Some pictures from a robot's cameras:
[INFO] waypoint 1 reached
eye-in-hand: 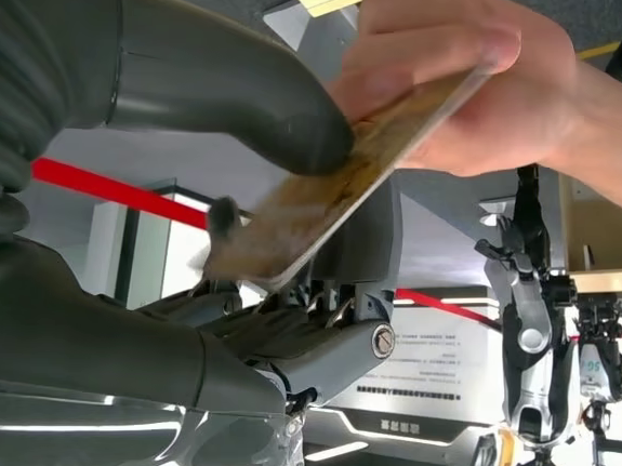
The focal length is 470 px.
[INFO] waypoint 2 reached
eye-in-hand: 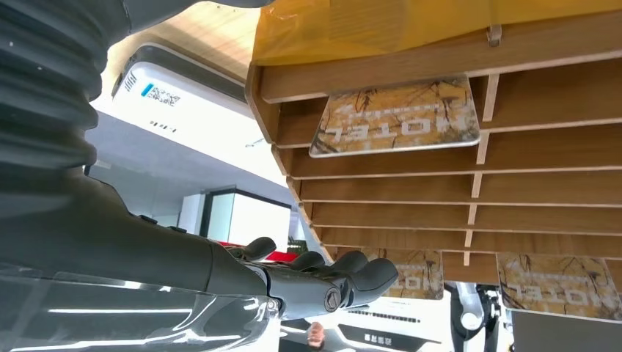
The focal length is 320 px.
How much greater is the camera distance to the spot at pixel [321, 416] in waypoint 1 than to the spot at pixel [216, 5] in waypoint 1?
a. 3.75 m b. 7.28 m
b
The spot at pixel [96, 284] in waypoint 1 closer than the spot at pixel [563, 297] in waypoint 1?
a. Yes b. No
b
